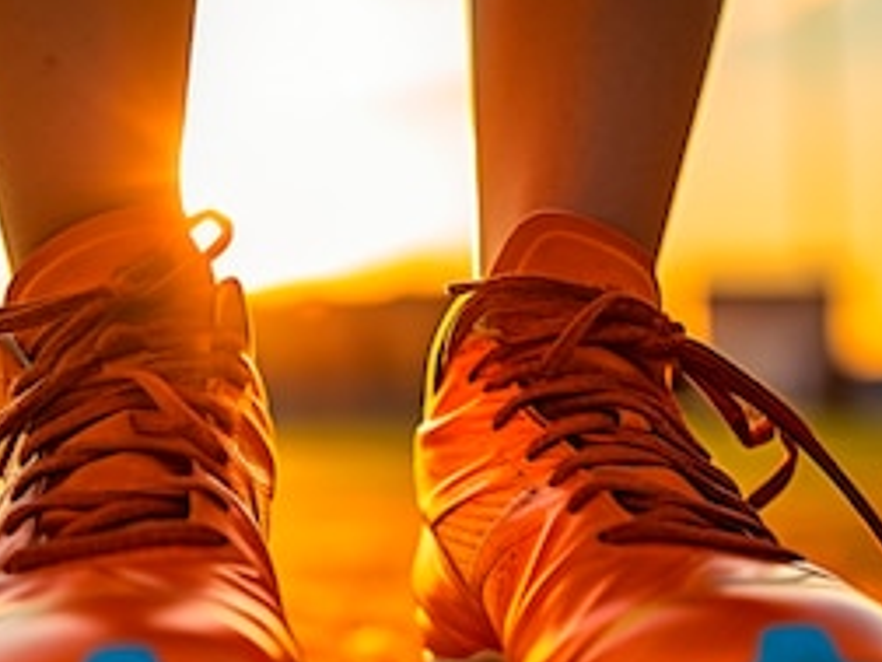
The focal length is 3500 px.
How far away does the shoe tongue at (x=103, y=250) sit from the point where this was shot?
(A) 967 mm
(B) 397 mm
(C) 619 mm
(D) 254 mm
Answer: (A)
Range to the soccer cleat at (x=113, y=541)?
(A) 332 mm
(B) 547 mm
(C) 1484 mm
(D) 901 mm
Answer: (D)
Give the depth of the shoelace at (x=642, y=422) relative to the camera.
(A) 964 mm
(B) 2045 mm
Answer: (A)
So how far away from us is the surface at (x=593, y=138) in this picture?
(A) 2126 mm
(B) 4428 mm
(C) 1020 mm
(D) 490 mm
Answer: (C)
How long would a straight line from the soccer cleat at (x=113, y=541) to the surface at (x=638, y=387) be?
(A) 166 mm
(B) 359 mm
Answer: (A)
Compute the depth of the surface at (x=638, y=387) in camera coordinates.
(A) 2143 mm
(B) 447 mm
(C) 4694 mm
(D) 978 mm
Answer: (D)
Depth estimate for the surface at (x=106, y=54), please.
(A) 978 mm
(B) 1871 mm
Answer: (A)
